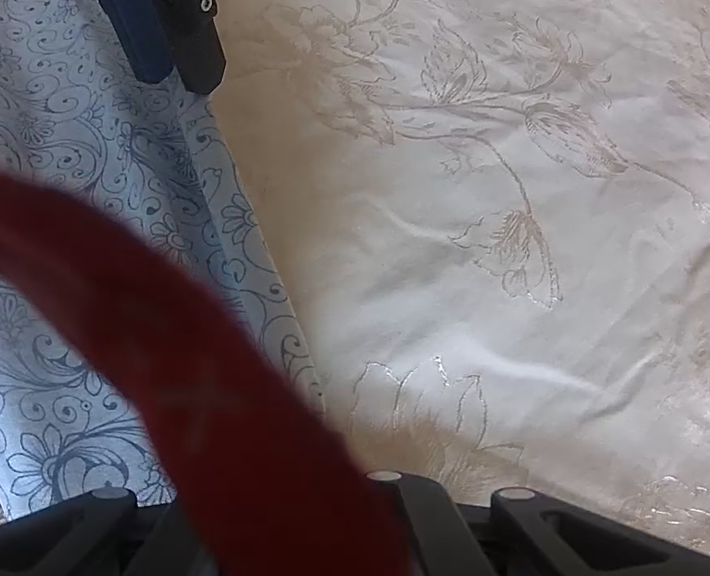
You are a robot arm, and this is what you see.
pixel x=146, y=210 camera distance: 20 cm
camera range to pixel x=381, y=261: 22 cm
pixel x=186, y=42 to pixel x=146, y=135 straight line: 5 cm
